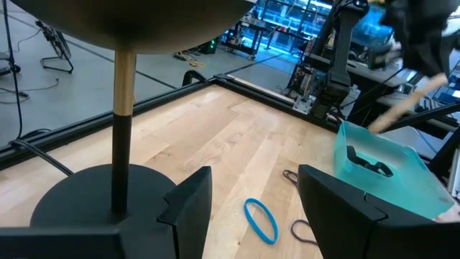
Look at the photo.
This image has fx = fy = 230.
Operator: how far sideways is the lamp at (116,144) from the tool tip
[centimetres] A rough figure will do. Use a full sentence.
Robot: Lining my fingers up with the lamp at (116,144) takes a sideways move of 12 cm left.
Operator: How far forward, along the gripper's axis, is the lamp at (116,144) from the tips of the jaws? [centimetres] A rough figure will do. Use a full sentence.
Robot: The approach-axis offset between the TCP and the lamp at (116,144) is 10 cm.
